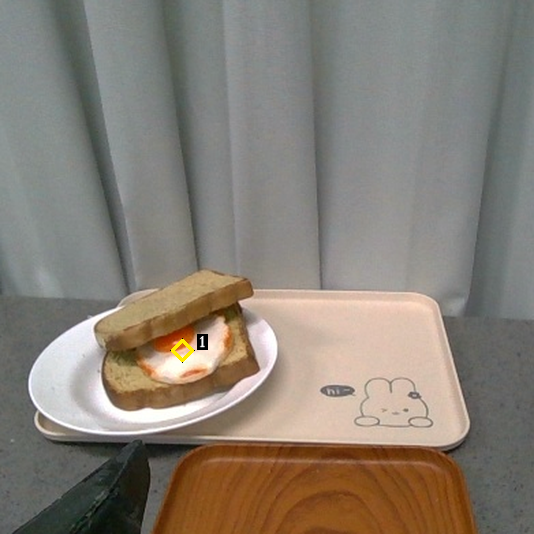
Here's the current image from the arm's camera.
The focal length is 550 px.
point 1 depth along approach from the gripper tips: 34.9 centimeters
